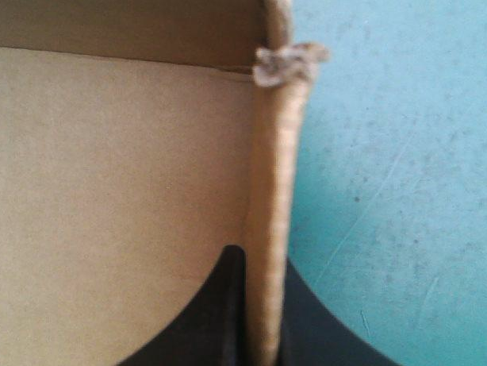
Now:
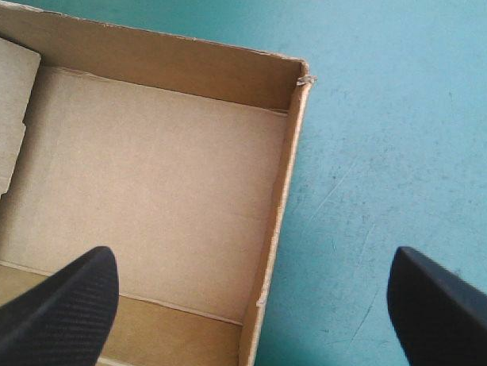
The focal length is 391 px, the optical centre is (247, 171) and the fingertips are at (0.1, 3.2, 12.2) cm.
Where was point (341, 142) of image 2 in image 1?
[366, 130]
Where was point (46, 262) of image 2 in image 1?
out of view
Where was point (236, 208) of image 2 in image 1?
[180, 266]
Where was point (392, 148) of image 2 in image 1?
[466, 131]
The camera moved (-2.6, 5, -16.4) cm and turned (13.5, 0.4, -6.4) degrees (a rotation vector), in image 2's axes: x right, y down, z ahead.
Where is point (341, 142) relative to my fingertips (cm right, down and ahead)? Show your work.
Same point in image 1: (366, 130)
Lens distortion: small
Corrected for the turn = (366, 130) rotated by (-13.5, -0.4, 6.4) degrees = (363, 236)
Shift in y = 236 - 142 = 94 px
Pixels from centre = 236 - 171 = 65 px
Depth = (focal length × move down - pixels from centre × move ahead) / shift = (391 × 5 - 65 × (-16.4)) / 94 = (1955 - (-1066)) / 94 = 3021 / 94 = 32.1 cm
Right of the camera = (x - centre x) × depth / focal length = (341 - 247) × 32.1 / 391 = 7.7 cm
Down from the camera = (y - centre y) × depth / focal length = (142 - 171) × 32.1 / 391 = -2.4 cm
Offset = (right, down, depth) - fingertips = (7.7, -2.4, 32.1) - (0.1, 3.2, 12.2) = (7.6, -5.6, 19.9) cm
Between the fingers? no
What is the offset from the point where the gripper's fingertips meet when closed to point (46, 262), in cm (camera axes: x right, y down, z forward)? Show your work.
Same point in image 1: out of view, so can't triangulate
Estimated depth ≈ 32.8 cm
Right of the camera ≈ -16.7 cm
Down from the camera ≈ 7.6 cm
Offset = (right, down, depth) - fingertips = (-16.7, 7.6, 32.8) - (0.1, 3.2, 12.2) = (-16.8, 4.4, 20.6) cm
Between the fingers? no
